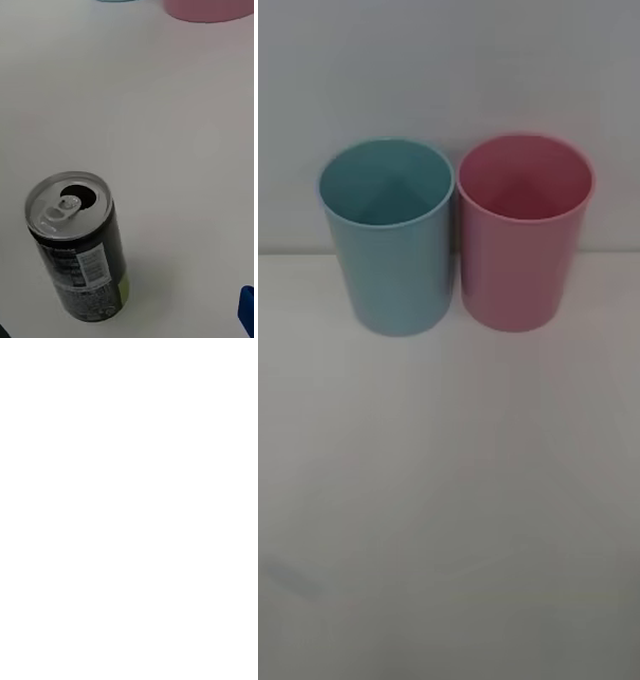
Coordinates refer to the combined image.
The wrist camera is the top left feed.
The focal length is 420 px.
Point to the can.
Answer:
(76, 246)

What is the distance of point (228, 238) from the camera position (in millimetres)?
333

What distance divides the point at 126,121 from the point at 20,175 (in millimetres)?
128

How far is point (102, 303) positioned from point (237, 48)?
387 mm

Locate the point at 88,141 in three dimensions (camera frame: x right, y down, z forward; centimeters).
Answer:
(-4.1, -2.9, 43.8)

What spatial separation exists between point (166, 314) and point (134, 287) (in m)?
0.031

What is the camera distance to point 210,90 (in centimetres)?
47.9

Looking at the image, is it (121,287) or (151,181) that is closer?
(121,287)

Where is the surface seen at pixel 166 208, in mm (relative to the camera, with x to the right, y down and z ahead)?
(33, 34, 361)

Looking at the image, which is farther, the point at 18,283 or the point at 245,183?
the point at 245,183

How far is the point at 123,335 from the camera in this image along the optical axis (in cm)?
28.2

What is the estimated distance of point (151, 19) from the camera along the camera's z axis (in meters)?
0.623

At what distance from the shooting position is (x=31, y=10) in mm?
705

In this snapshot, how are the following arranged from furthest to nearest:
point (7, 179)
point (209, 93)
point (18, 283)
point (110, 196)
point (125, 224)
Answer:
point (209, 93) → point (7, 179) → point (125, 224) → point (18, 283) → point (110, 196)

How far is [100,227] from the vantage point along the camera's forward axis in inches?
9.00

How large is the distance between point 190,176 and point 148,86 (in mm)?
157

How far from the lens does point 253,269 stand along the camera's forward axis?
12.24 inches

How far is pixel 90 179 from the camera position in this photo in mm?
252
